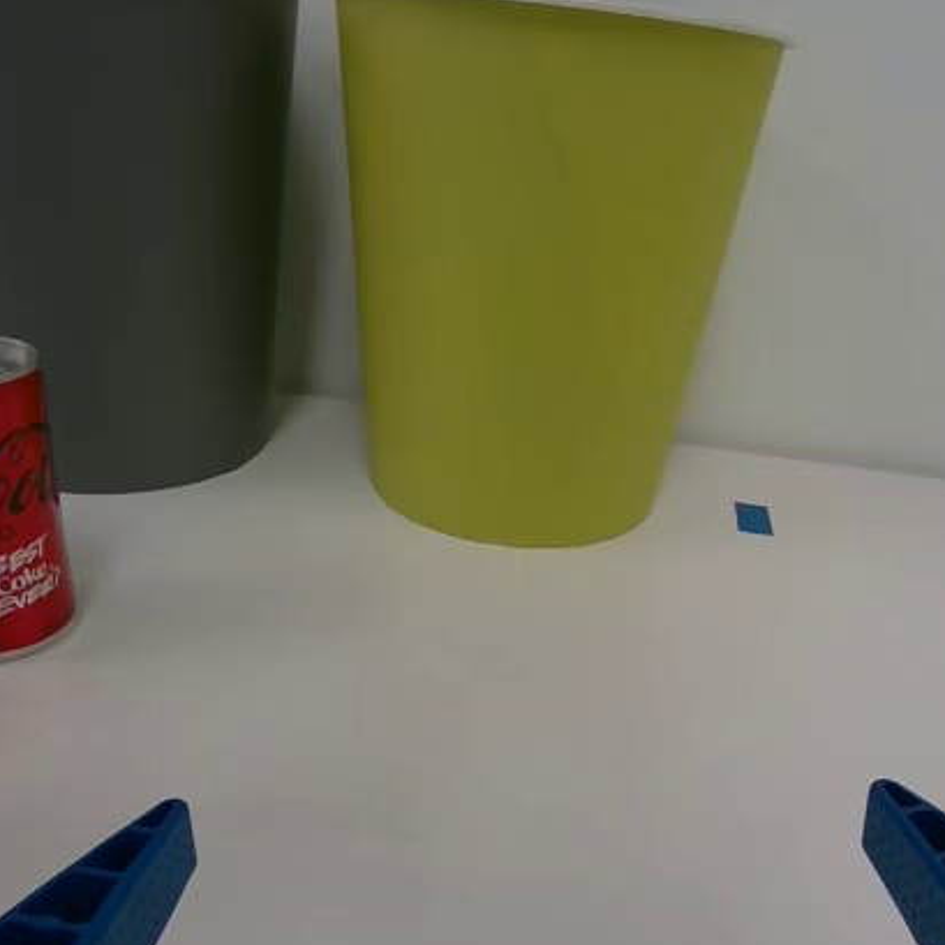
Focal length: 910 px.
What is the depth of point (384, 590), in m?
0.40
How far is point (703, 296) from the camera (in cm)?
41.9
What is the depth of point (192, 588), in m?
0.38
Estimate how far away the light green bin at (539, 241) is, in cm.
38.3
